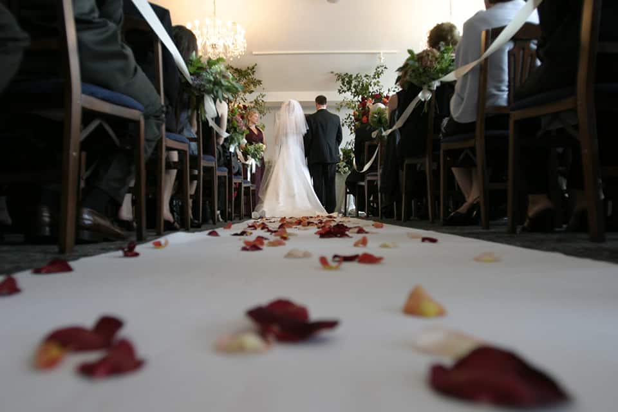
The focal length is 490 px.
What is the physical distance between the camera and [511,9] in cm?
269

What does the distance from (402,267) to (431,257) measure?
22 cm

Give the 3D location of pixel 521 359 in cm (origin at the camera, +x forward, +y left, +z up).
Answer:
(32, -14, -10)

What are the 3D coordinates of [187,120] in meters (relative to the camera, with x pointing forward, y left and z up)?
(3.16, 0.78, 0.55)

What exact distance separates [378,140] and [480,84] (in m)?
2.70

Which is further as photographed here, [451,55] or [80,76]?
[451,55]

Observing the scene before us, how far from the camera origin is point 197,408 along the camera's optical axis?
334mm

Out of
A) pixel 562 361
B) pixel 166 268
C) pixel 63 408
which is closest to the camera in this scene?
pixel 63 408

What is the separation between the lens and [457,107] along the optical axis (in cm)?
264

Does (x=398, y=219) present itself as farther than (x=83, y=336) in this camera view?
Yes

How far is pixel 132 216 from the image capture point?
124 inches

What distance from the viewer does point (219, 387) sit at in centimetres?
37

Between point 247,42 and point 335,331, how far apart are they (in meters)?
9.44

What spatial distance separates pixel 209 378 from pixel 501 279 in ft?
2.13

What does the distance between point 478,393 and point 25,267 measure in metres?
1.07

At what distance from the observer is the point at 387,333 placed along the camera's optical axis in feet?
1.70

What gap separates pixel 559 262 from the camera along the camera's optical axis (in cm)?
108

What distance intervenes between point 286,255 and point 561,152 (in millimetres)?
2040

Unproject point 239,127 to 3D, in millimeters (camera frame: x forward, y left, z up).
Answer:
(4809, 681, 776)

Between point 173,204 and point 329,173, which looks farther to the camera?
point 329,173

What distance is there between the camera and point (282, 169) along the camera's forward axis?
690 cm

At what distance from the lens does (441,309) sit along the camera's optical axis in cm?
60

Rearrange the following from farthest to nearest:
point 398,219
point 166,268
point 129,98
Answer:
point 398,219, point 129,98, point 166,268
